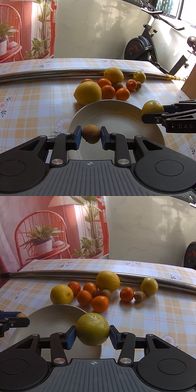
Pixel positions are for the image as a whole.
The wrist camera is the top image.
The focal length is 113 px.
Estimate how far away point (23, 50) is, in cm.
67.4
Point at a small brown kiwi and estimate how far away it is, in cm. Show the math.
Location: (91, 134)
Edges: (91, 124), (91, 144)
Apparent span = 144 - 124 = 20 px
Actual span ≈ 2.4 cm
Depth = focal length · actual span / apparent span = 113 · 2.4 / 20 = 13.6 cm
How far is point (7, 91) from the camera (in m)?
0.258
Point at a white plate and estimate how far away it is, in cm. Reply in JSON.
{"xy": [116, 113], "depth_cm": 25.4}
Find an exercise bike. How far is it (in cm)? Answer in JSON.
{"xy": [142, 45], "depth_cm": 106.3}
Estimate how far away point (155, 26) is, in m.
1.049
